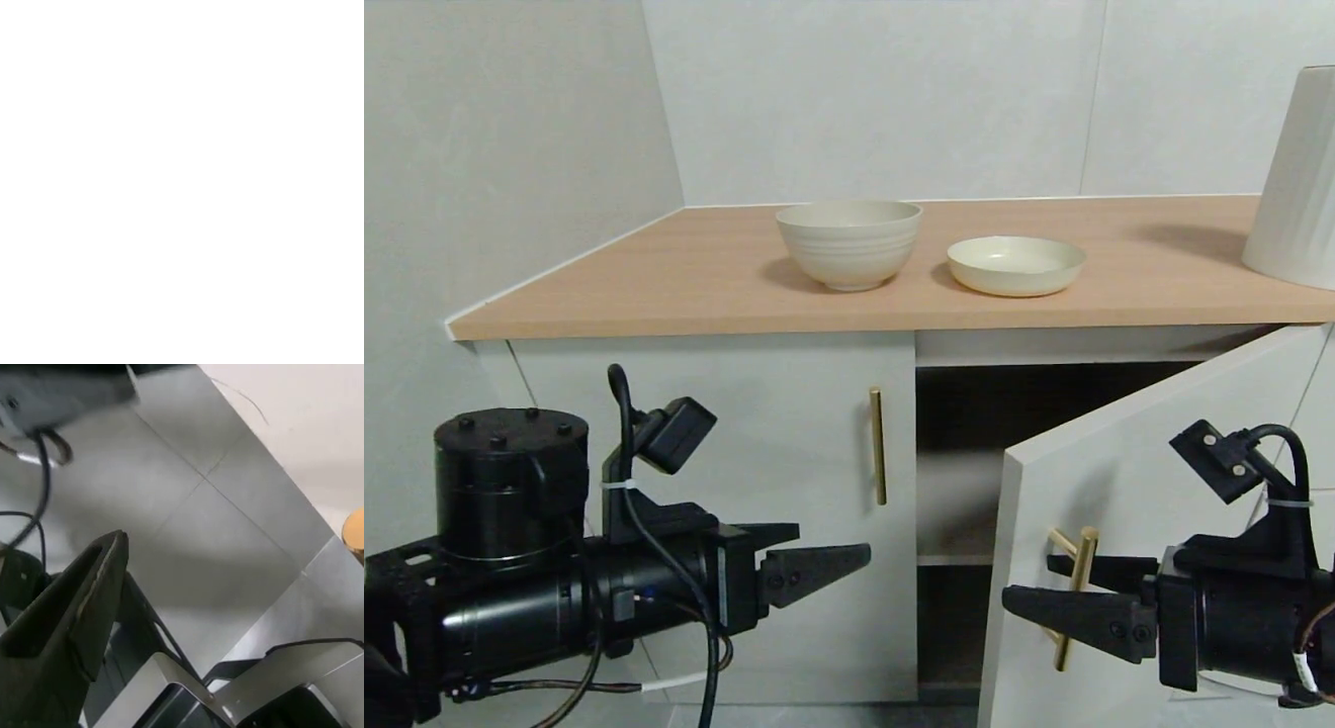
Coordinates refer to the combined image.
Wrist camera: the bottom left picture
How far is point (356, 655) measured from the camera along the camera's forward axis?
0.69 m

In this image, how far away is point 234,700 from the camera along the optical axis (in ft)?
2.44

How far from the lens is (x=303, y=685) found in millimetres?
697

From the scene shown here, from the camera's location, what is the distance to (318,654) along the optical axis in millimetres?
727

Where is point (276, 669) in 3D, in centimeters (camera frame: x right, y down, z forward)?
(18.6, 24.5, 74.2)

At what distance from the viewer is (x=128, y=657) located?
0.68 metres

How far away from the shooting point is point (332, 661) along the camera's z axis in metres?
0.70

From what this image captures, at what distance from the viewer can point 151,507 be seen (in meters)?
0.76

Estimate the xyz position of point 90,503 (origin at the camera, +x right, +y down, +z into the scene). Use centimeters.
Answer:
(-15.7, -7.6, 72.5)

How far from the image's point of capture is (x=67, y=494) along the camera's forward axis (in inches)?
27.73

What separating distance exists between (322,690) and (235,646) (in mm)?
424

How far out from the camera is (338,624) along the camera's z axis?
84.7 centimetres

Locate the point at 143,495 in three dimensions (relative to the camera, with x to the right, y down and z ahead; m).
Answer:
(-0.067, -0.093, 0.742)
